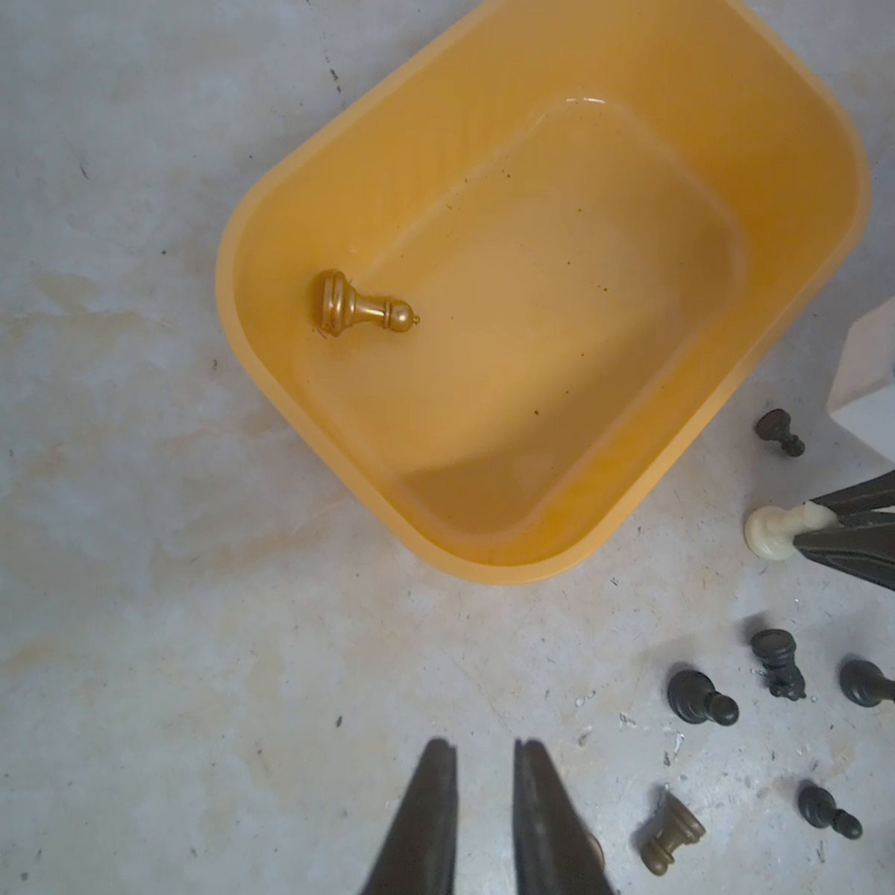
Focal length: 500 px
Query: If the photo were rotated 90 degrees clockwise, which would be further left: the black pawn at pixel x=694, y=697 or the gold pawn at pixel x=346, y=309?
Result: The black pawn
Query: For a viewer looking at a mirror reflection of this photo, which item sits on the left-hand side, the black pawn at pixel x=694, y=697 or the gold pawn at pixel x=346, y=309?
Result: The black pawn
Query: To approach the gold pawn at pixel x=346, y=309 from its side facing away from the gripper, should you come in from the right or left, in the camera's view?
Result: Left
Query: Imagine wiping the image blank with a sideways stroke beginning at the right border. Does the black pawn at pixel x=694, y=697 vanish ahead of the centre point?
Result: Yes
